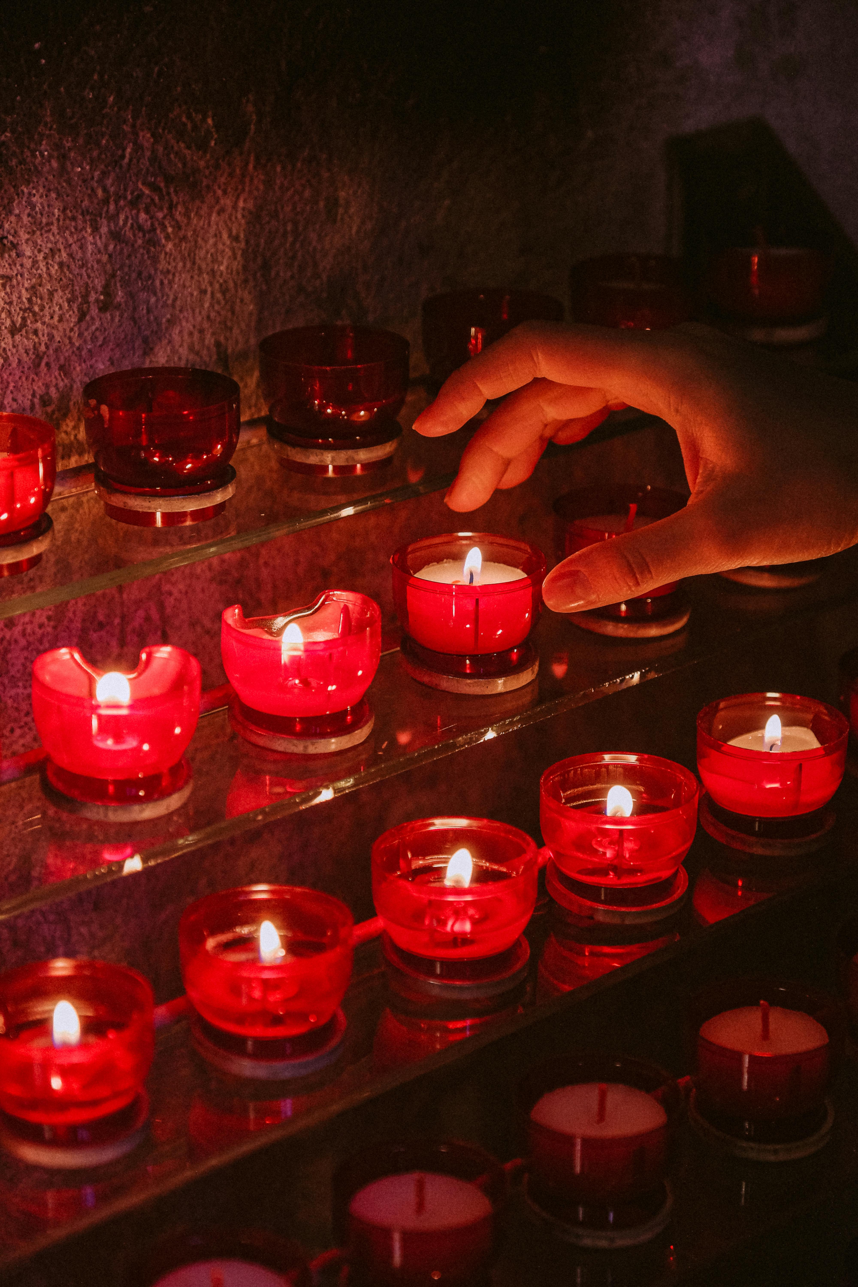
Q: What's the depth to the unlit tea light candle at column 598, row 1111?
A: 92.3 cm
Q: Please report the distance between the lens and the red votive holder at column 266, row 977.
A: 83.5 cm
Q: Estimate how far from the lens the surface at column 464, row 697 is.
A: 86.6 cm
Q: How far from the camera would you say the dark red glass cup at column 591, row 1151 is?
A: 87.7 cm
